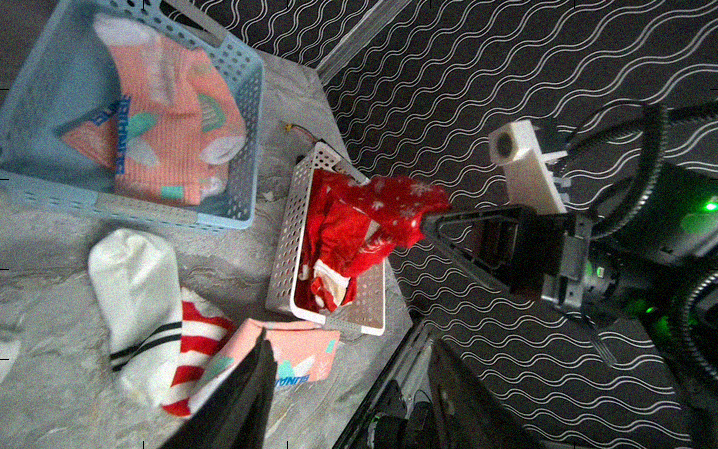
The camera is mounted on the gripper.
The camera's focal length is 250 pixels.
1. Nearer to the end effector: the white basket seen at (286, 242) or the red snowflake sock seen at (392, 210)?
red snowflake sock
